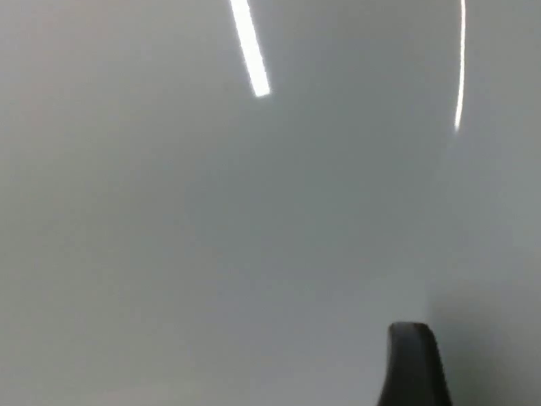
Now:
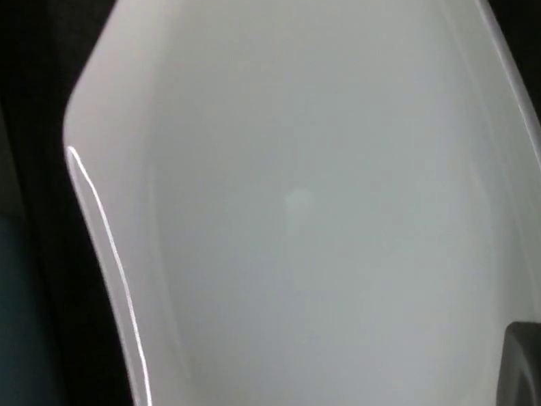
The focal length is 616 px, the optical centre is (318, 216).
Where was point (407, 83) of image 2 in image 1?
out of view
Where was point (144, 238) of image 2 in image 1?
out of view
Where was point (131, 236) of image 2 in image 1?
out of view
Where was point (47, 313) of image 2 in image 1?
out of view
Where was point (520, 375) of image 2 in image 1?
on the gripper
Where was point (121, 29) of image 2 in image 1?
out of view
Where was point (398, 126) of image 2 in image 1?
out of view
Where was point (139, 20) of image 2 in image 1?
out of view
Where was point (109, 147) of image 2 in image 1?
out of view
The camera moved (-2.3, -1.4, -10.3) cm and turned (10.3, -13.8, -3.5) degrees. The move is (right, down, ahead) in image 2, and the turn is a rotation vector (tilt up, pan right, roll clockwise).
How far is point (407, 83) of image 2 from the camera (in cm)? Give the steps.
Match in image 1: out of view, so can't triangulate
Depth by eye ≈ 19.2 cm
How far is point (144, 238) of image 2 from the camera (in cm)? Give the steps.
Match in image 1: out of view, so can't triangulate
Depth by eye ≈ 26.1 cm
